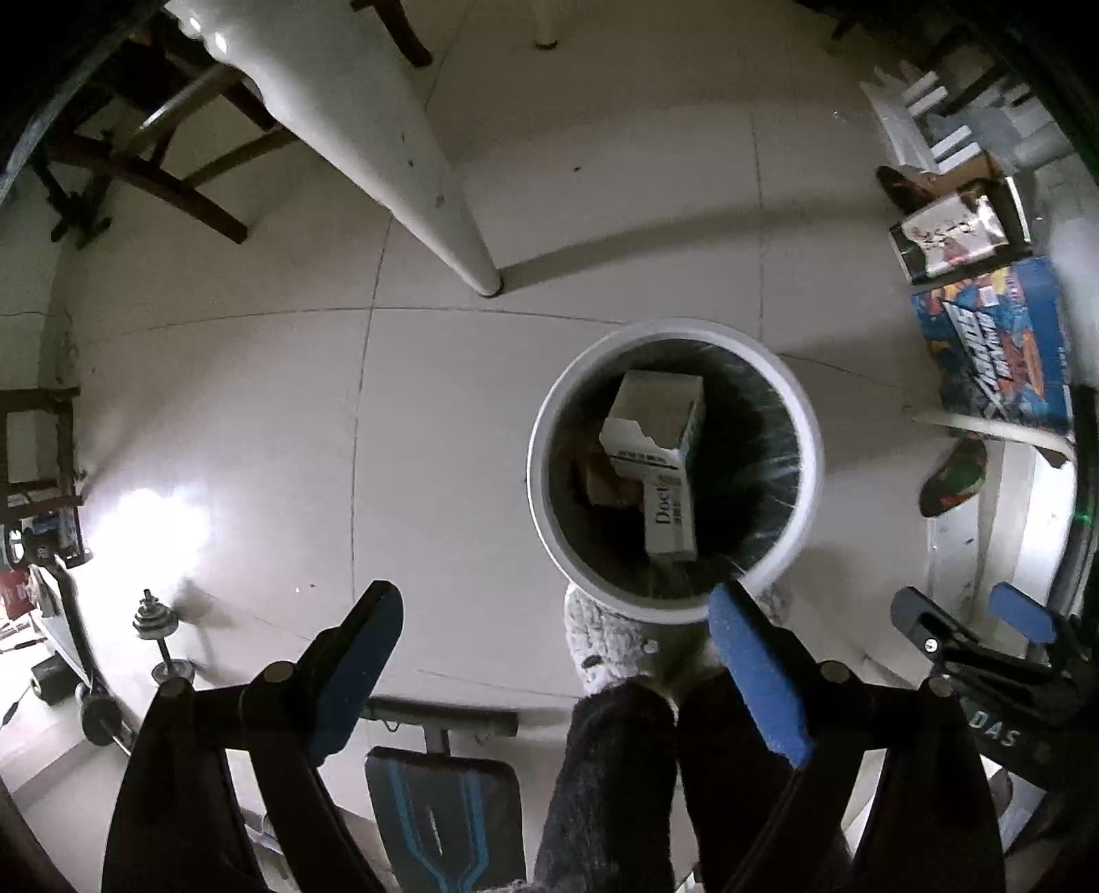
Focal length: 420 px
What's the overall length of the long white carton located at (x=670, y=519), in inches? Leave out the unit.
3.0
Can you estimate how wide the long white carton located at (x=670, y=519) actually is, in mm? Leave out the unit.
48
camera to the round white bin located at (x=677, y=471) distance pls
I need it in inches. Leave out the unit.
15.0
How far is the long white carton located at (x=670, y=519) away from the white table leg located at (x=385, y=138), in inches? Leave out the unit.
15.5
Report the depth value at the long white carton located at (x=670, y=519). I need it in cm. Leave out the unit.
39.9
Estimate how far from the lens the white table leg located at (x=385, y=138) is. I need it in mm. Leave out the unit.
183
